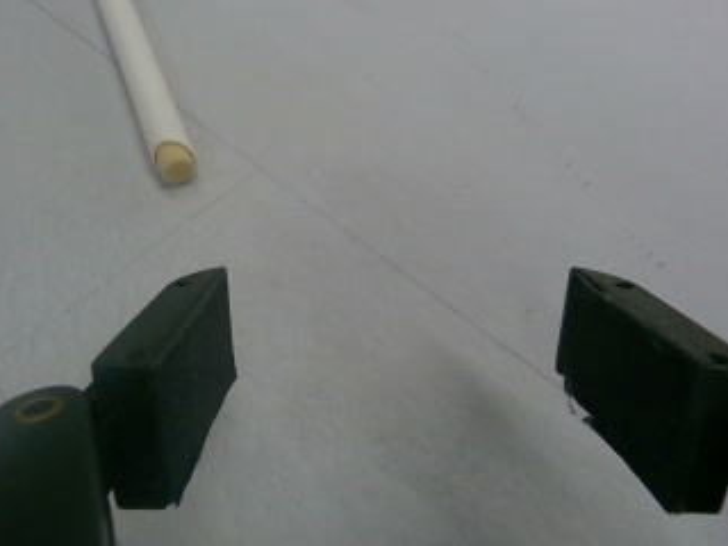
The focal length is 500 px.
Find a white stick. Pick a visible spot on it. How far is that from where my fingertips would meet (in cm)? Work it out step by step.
Where the fingertips would meet: at (390, 301), depth ≈ 11.2 cm
White stick: at (160, 119), depth ≈ 15.3 cm
Ahead = object depth - fingertip depth = 15.3 - 11.2 = 4.1 cm
Right of the fingertips ≈ -6.8 cm
Down from the fingertips ≈ -5.4 cm
Total distance = sqrt(ahead^2 + right^2 + down^2) = sqrt(4.1^2 + (-6.8)^2 + (-5.4)^2) = 9.6 cm
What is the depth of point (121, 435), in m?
0.064
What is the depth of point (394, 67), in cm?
19.4
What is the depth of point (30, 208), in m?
0.147
